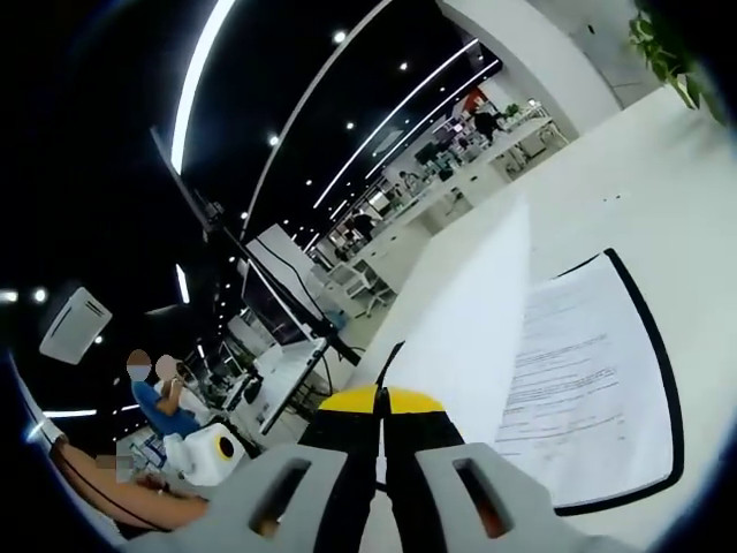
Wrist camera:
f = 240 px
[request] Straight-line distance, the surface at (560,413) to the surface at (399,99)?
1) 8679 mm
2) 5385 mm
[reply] 2
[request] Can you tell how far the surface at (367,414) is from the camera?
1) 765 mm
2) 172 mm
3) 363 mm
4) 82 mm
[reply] 4
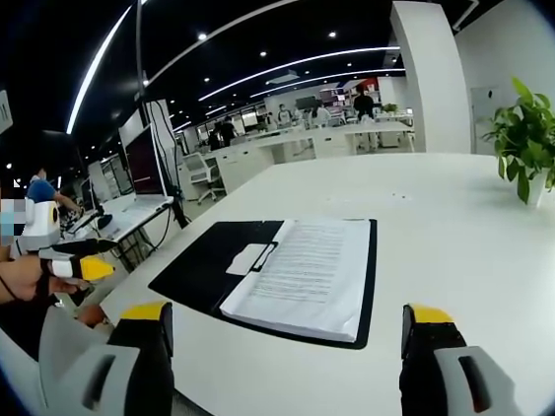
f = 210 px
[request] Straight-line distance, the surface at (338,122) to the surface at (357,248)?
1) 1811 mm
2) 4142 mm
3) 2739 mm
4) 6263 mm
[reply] 2
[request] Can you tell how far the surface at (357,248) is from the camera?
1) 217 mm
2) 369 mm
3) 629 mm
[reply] 2
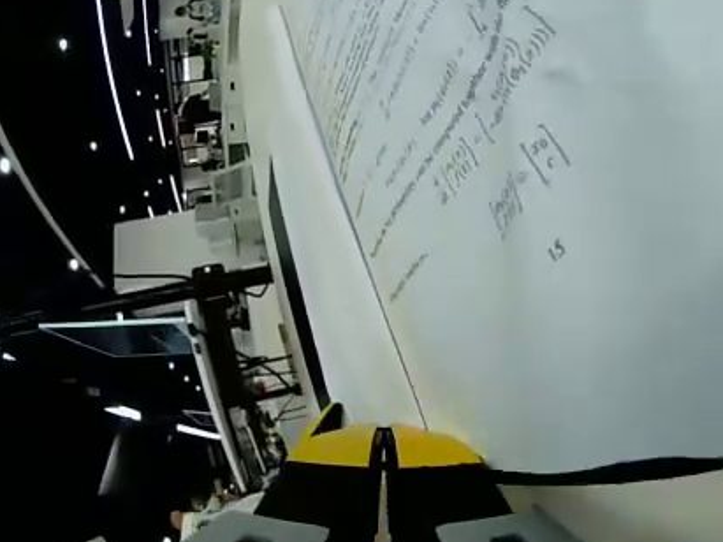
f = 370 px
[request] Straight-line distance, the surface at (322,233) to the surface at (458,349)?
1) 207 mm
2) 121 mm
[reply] 2
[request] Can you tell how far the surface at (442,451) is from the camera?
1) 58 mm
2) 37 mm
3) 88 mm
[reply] 3
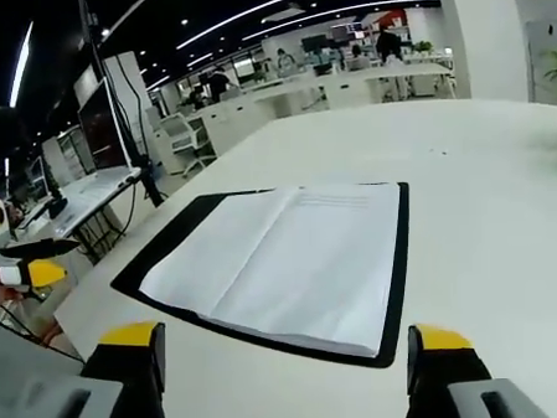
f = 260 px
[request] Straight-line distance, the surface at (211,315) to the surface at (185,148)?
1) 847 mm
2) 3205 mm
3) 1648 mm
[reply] 2
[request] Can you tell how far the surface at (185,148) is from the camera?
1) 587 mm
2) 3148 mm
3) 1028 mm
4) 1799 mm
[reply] 2
